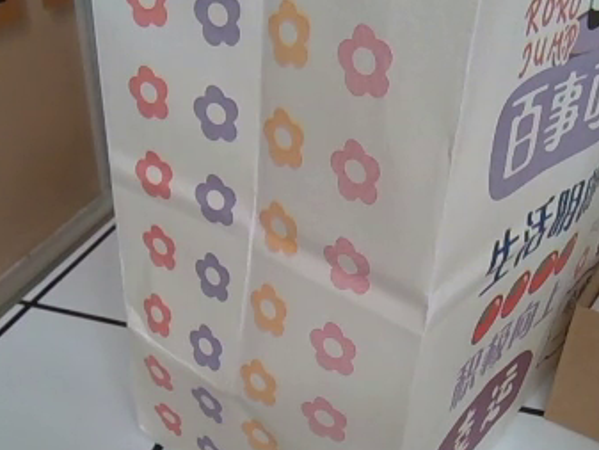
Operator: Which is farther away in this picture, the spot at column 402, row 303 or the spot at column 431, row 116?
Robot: I'd go with the spot at column 402, row 303.
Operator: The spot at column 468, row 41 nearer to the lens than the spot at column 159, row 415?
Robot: Yes
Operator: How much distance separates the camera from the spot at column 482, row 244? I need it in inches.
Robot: I'd say 6.5 in.
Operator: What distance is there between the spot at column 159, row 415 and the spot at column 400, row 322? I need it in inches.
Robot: Around 5.0 in.
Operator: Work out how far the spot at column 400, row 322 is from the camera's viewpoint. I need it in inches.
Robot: I'd say 6.3 in.
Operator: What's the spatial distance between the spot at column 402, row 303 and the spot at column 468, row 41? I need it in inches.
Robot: They're about 2.3 in apart.
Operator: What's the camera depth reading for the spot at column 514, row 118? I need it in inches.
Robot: I'd say 6.0 in.
